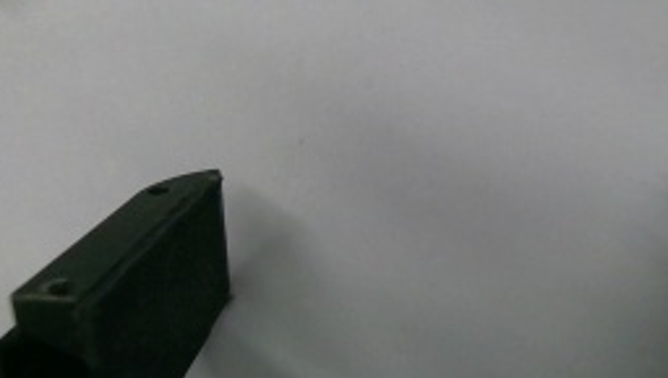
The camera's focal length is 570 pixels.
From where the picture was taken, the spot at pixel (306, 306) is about 4.0 in away.
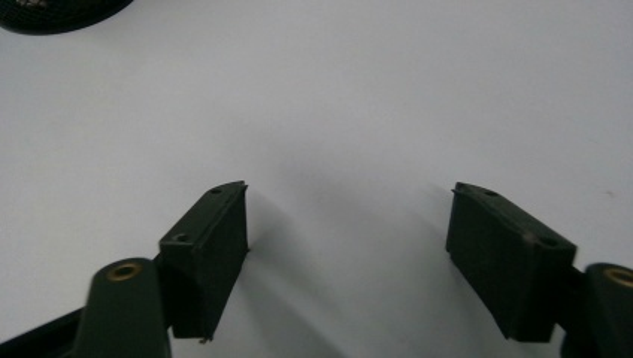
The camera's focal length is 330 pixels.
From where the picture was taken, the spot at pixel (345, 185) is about 4.6 in away.
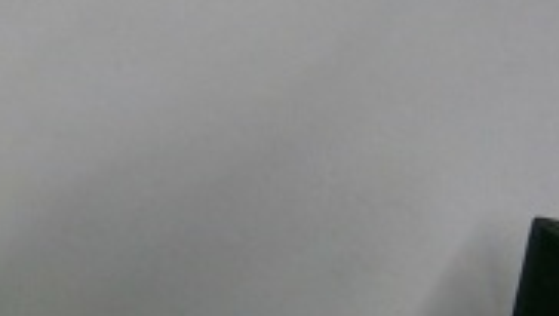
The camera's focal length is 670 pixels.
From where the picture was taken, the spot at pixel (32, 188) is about 4.1 in away.
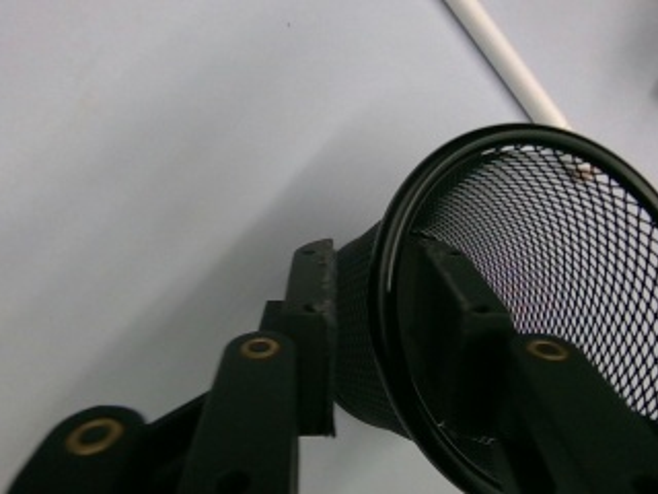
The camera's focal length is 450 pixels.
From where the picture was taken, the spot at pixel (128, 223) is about 7.0 in away.
